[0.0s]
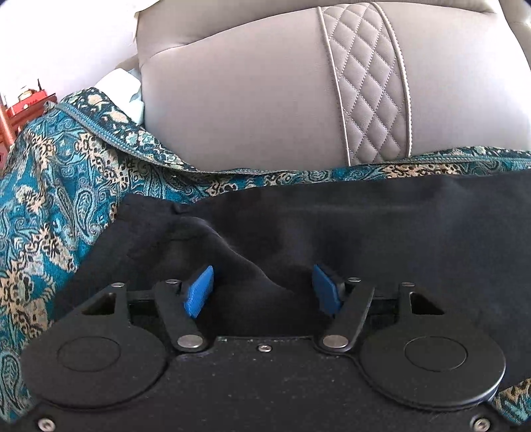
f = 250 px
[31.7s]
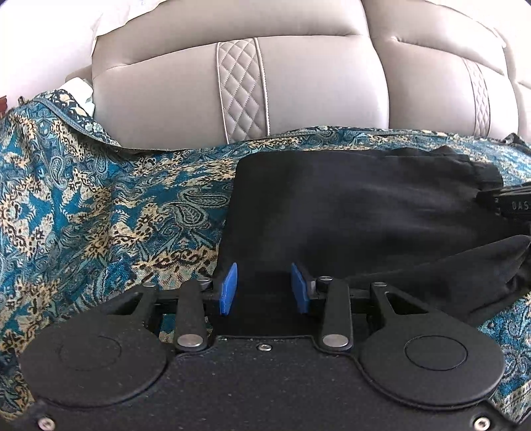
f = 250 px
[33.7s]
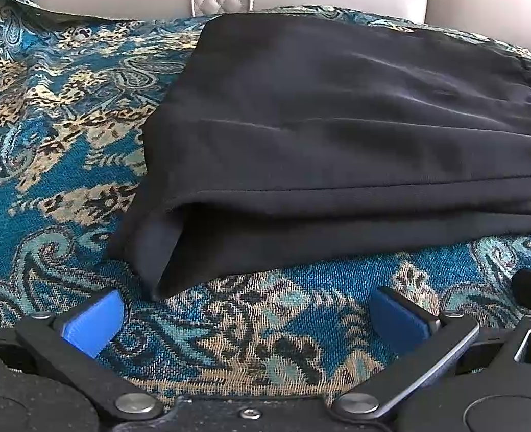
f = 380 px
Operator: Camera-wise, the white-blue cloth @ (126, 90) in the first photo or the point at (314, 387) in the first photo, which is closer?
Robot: I'd say the point at (314, 387) in the first photo.
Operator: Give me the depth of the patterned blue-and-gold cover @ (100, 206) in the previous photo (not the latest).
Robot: Approximately 32.8 centimeters.
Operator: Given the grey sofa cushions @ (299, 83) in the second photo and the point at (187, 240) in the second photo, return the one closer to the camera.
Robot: Pretty sure it's the point at (187, 240) in the second photo.
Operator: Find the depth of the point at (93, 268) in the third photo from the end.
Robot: About 20.3 centimeters.
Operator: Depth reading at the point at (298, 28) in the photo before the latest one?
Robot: 44.0 centimeters or so.
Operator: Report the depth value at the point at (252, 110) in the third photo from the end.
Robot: Estimated at 30.3 centimeters.
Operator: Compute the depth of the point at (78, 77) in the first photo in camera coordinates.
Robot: Maybe 64.3 centimeters.
